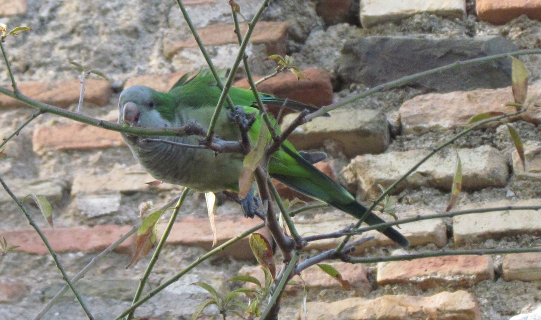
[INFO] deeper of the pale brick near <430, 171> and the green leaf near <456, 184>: the pale brick
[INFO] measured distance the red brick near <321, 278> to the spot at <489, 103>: 25.0 centimetres
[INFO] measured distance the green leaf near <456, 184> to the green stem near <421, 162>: 3.3 centimetres
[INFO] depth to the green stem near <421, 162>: 75.2 centimetres
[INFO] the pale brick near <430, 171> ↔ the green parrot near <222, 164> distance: 20.7 centimetres
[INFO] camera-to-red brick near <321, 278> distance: 91.1 centimetres
